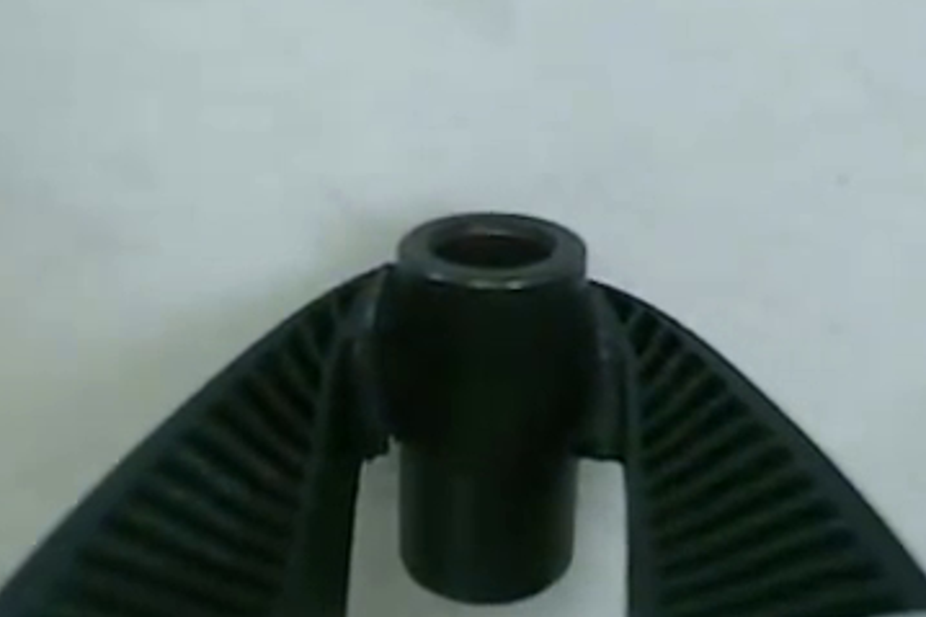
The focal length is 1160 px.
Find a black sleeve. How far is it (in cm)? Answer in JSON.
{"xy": [483, 458], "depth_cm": 11.7}
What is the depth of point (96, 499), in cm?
9.4
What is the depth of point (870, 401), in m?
0.140
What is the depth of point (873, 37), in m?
0.135
